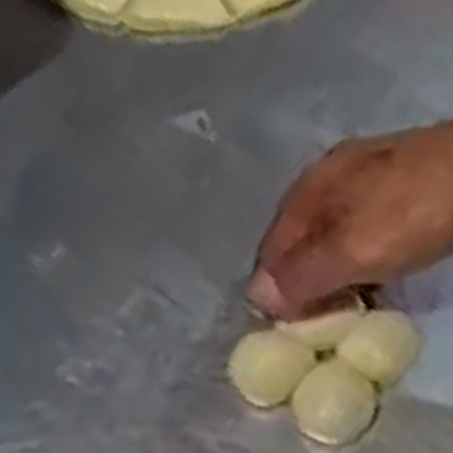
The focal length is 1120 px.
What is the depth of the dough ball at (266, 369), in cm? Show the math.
Edges: (293, 336), (244, 400)
True size: about 3.6 cm
Size in the image = sqrt((293 - 244)^2 + (400 - 336)^2) = 81 px
Distance from the camera = focal length * true size / size in the image = 1120 * 3.6 / 81 = 49.8 cm
